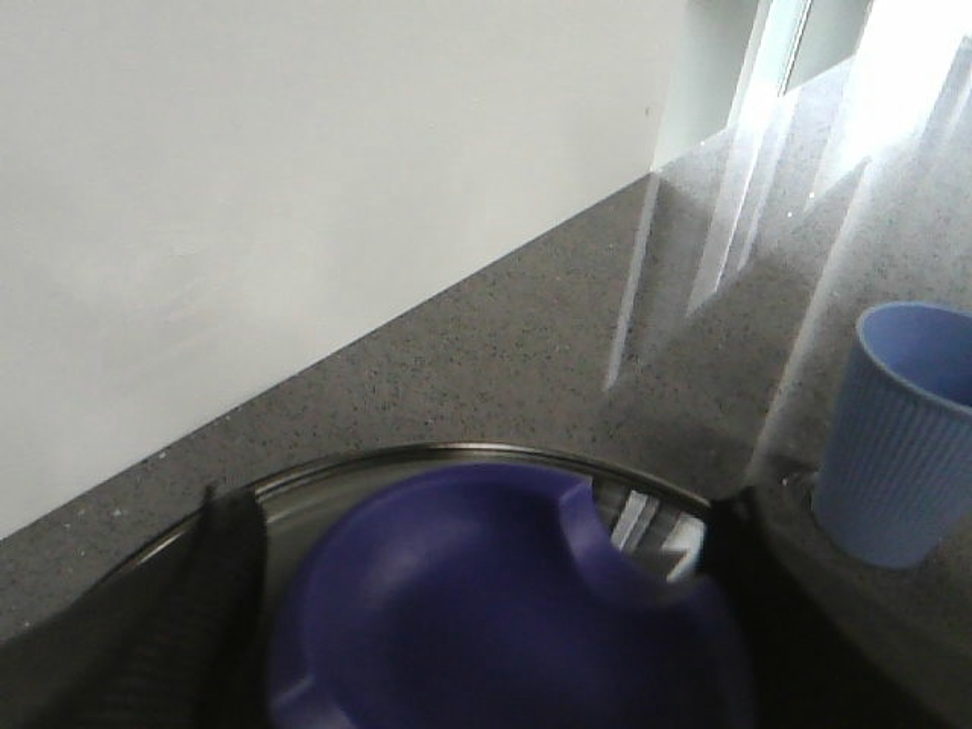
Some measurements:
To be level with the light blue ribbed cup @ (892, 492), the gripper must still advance 194mm.
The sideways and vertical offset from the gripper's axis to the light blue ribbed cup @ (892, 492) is 185mm right and 114mm down.
